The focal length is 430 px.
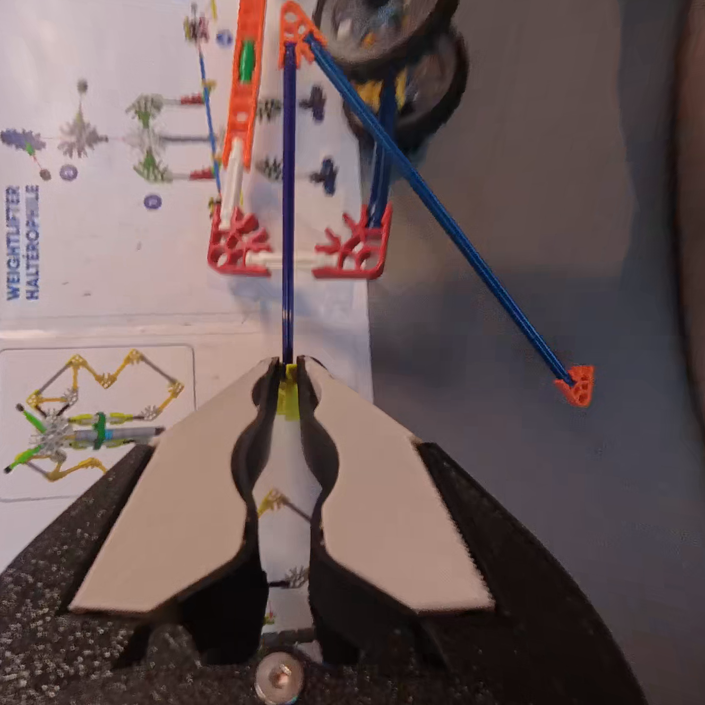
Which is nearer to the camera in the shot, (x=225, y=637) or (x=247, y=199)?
(x=225, y=637)

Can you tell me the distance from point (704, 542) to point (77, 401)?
10.06 inches

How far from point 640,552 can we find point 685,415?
0.060 m

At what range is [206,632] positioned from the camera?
0.201ft

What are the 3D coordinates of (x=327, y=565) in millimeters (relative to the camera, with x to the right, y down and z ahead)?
(-5, 36, 67)

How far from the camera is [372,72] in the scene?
0.486ft

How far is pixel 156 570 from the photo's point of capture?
61 millimetres

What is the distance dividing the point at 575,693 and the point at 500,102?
216mm

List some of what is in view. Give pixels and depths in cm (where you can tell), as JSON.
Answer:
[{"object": "small yellow connector", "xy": [287, 395]}, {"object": "loose orange connector", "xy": [579, 387], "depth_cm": 17.1}, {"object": "dark blue rod", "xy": [288, 207], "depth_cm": 15.0}, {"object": "rod-and-connector model", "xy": [243, 80], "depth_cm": 16.7}]

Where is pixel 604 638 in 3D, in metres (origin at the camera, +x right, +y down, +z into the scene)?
(0.035, 0.041, 0.062)

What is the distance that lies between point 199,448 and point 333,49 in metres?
0.135

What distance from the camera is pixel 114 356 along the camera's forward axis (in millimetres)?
150

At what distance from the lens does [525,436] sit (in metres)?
0.182

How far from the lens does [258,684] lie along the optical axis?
0.046m

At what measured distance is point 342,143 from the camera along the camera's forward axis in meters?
0.189

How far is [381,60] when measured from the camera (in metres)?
0.147
